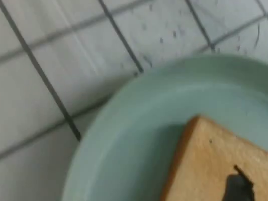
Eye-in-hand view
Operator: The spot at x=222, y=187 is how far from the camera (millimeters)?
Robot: around 212 millimeters
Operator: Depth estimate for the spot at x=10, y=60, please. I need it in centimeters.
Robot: around 23.9 centimeters
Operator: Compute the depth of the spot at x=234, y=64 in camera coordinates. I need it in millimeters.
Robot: around 261 millimeters
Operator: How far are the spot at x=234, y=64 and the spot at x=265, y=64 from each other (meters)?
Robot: around 0.019 meters
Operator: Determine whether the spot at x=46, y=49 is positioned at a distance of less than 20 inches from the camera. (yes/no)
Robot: yes
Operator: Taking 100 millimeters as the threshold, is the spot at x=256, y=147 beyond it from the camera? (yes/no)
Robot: yes
